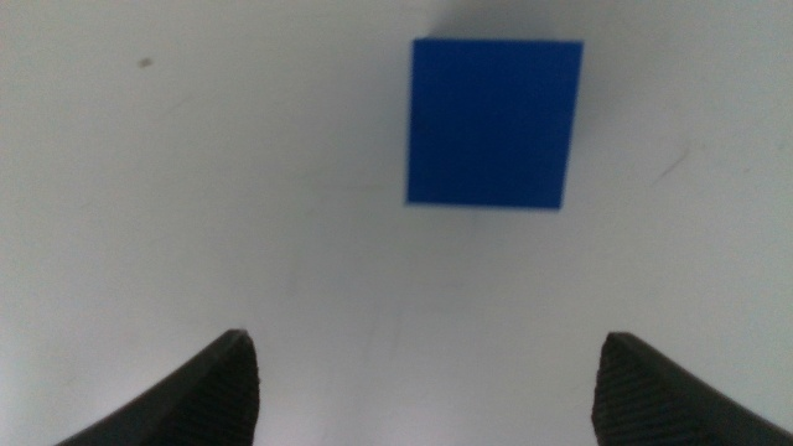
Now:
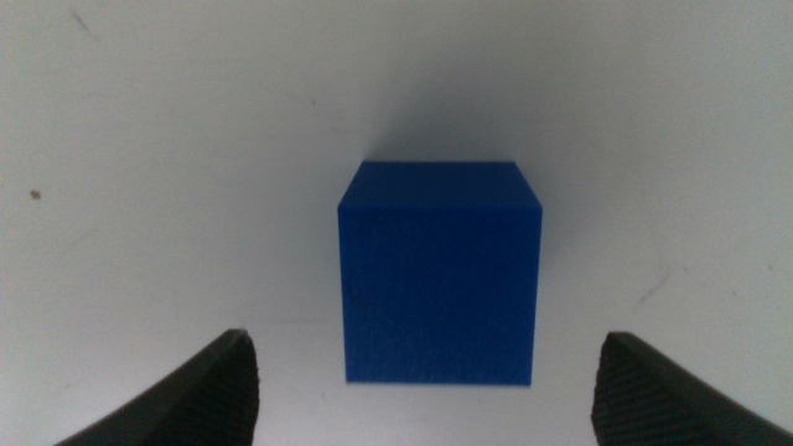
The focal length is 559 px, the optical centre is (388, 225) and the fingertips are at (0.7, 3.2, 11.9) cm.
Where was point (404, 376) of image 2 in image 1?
[455, 195]
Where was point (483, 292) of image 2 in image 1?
[527, 119]
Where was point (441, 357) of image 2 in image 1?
[488, 177]
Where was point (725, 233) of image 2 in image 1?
[740, 114]
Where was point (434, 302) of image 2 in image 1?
[485, 127]
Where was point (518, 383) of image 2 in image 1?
[550, 203]
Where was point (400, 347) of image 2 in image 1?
[454, 167]
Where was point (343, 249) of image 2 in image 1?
[412, 80]
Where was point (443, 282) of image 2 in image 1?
[494, 109]
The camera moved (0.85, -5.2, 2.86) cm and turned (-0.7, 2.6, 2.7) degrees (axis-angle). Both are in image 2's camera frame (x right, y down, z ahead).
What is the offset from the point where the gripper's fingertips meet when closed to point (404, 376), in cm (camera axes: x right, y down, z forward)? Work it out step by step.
Match in image 1: (455, 195)
Lens distortion: small
Corrected for the turn = (455, 195) rotated by (0.7, -2.6, -2.7) degrees = (428, 186)
Disparity in y = 186 − 376 = -190 px
Pixels from centre = 186 − 225 = -39 px
Depth = (focal length × move down − pixels from centre × move ahead) ÷ disparity = (559 × (-5.2) − (-39) × 2.86) ÷ (-190) = (-2906.8 − (-111.54)) ÷ (-190) = -2795.26 ÷ (-190) = 14.7 cm
Right of the camera = (x − centre x) × depth ÷ focal length = (404 − 388) × 14.7 ÷ 559 = 0.4 cm
Down from the camera = (y − centre y) × depth ÷ focal length = (376 − 225) × 14.7 ÷ 559 = 4.0 cm
From the fingertips = (right, down, depth) − fingertips = (0.4, 4.0, 14.7) − (0.7, 3.2, 11.9) = (-0.3, 0.8, 2.8) cm
If I closed now, would that point be between the fingertips? no
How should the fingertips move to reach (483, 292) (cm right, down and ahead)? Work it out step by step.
Match in image 1: (527, 119)
Lens distortion: small
Corrected for the turn = (527, 119) rotated by (0.7, -2.6, -2.7) degrees = (495, 107)
Disparity in y = 107 − 292 = -185 px
Pixels from centre = 107 − 225 = -118 px
Depth = (focal length × move down − pixels from centre × move ahead) ÷ disparity = (559 × (-5.2) − (-118) × 2.86) ÷ (-185) = (-2906.8 − (-337.48)) ÷ (-185) = -2569.32 ÷ (-185) = 13.9 cm
Right of the camera = (x − centre x) × depth ÷ focal length = (483 − 388) × 13.9 ÷ 559 = 2.4 cm
Down from the camera = (y − centre y) × depth ÷ focal length = (292 − 225) × 13.9 ÷ 559 = 1.7 cm
From the fingertips = (right, down, depth) − fingertips = (2.4, 1.7, 13.9) − (0.7, 3.2, 11.9) = (1.7, -1.5, 2.0) cm
If I closed now, would that point be between the fingertips? no
